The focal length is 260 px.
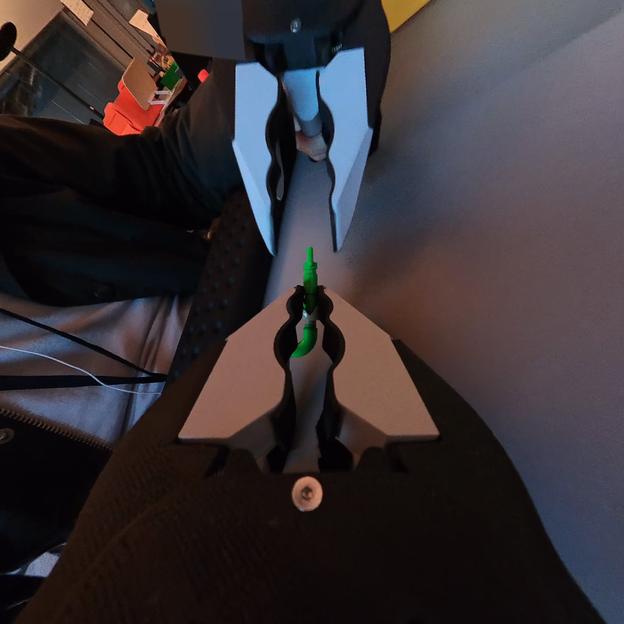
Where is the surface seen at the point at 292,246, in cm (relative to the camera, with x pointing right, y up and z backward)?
(-1.7, 5.8, -23.4)

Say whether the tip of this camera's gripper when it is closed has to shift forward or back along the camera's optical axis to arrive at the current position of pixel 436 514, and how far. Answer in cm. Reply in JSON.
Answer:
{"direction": "back", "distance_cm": 10.6}

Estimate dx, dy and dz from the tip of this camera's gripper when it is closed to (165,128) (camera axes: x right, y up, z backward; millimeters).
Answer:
(-181, 214, -172)

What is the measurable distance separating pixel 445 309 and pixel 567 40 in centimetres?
16.4

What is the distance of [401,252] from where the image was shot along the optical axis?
158 mm

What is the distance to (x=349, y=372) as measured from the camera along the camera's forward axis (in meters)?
0.082

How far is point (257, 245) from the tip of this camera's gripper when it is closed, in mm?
110

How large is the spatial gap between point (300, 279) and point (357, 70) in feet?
0.421

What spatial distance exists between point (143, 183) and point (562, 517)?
17.99 inches

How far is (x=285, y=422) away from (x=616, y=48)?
8.85 inches

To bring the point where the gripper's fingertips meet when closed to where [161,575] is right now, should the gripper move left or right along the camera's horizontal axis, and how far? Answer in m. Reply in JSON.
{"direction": "left", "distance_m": 0.022}

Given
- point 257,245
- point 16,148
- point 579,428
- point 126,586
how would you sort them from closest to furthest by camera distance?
point 126,586 → point 579,428 → point 257,245 → point 16,148

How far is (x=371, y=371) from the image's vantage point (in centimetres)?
8.2

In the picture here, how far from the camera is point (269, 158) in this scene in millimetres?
144

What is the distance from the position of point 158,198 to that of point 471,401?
1.356 feet

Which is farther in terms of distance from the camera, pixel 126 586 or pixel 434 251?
pixel 434 251

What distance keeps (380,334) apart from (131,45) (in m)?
6.877

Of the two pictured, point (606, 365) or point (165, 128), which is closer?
point (606, 365)

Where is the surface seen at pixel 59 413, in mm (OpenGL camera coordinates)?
(-239, -96, -248)

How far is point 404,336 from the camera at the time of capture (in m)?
0.138

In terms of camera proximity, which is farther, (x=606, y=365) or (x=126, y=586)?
(x=606, y=365)

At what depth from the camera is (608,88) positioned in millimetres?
120

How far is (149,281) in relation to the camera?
1.032ft

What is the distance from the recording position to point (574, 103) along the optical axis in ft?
0.418

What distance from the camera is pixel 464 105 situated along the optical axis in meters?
0.171

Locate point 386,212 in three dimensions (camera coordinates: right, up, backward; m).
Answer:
(0.051, 0.068, -0.178)

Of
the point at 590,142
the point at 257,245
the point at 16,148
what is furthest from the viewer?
the point at 16,148
